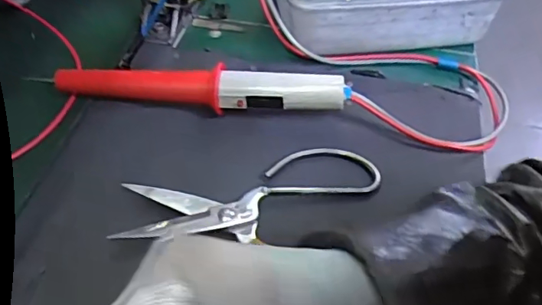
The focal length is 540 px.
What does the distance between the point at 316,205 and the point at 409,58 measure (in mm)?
204

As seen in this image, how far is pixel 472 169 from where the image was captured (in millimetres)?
438

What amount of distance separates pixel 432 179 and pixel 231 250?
10.27 inches

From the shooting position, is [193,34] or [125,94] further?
[193,34]

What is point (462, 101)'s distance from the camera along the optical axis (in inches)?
19.62

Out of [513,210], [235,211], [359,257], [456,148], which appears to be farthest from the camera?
[456,148]

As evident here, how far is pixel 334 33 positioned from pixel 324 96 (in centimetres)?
9.9

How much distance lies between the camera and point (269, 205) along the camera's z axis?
411 millimetres

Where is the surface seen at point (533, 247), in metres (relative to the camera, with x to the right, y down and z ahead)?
(0.135, 0.049, 0.277)

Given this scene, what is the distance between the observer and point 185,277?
7.94 inches

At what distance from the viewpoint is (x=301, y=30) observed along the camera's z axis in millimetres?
512

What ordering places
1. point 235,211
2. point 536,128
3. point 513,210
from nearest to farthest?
point 513,210 < point 235,211 < point 536,128

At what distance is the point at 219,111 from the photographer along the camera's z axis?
464mm

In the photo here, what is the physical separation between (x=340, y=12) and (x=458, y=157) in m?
0.168

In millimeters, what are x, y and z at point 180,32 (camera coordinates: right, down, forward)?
(-92, -122, 550)

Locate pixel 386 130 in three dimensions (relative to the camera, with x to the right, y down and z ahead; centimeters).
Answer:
(10.1, -1.9, 47.1)

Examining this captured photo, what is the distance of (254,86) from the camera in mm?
456

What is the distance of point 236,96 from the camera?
0.451m

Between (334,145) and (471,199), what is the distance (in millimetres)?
162

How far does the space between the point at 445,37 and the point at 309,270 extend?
395mm

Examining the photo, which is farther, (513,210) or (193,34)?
(193,34)

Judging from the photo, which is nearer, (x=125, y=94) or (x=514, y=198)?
(x=514, y=198)

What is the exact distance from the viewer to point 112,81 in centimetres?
46.5
